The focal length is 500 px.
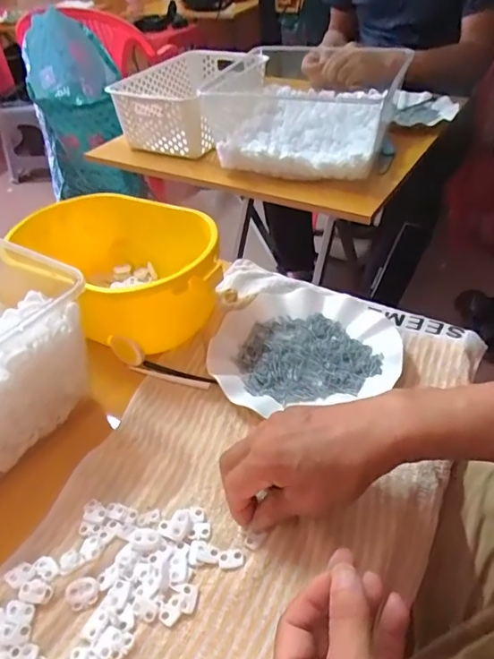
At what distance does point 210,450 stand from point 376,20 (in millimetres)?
1429

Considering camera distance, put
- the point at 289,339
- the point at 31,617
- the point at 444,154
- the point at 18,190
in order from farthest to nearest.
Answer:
the point at 18,190 > the point at 444,154 > the point at 289,339 > the point at 31,617

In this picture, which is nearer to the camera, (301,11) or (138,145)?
(138,145)

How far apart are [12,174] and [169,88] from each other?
1.406 m

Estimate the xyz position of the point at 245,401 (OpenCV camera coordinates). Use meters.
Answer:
(-0.001, 0.066, 0.460)

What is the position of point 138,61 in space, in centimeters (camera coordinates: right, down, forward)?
(-33.5, -82.6, 155.1)

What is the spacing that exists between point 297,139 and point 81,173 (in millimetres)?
824

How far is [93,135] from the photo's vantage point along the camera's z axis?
1294 millimetres

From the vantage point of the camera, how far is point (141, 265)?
2.132 feet

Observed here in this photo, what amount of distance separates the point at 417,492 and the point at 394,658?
0.133 meters

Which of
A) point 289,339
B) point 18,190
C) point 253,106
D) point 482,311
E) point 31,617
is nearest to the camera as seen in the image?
point 31,617

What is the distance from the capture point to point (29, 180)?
219.0 cm

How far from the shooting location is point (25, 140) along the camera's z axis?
7.387 ft

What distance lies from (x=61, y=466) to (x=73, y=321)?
232 mm

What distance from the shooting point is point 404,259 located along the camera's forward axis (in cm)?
162.0

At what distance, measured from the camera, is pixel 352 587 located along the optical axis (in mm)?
284

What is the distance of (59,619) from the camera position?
34.9 centimetres

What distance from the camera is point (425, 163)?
1.553 metres

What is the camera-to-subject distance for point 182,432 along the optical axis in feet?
1.499

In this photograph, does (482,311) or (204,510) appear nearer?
(204,510)

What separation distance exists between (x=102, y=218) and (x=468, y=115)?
49.76 inches

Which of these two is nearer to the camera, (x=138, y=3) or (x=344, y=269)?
(x=344, y=269)

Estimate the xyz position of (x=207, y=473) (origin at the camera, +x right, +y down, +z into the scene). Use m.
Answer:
(-0.034, 0.122, 0.427)
